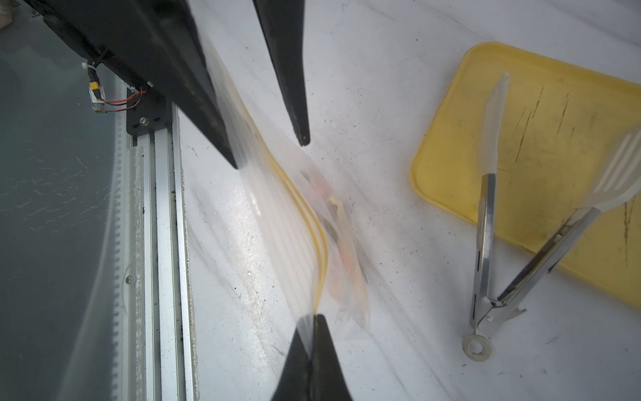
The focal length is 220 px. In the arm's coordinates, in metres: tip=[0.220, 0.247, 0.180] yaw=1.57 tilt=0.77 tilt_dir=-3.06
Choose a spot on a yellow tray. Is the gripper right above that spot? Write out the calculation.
Yellow tray: at (571, 107)
Where the gripper would land: (325, 295)
Offset right in the picture: about 0.294 m
Offset up in the picture: about 0.199 m
Picture right, in the arm's axes = (cos(yaw), sin(yaw)) = (cos(1.57), sin(1.57)) = (0.001, 1.000)
Picture up, in the arm's axes = (-sin(yaw), cos(yaw)) = (-1.000, 0.001)
Move = offset right * picture right + offset up * picture up = 0.294 * (0.001, 1.000) + 0.199 * (-1.000, 0.001) = (-0.199, 0.294) m
Target = tip + move = (0.220, 0.247) + (-0.199, 0.294) = (0.021, 0.541) m
Distance to move = sqrt((-0.199)^2 + 0.294^2) = 0.355 m
Lined up (within 0.02 m)? 0.355 >= 0.02, so no
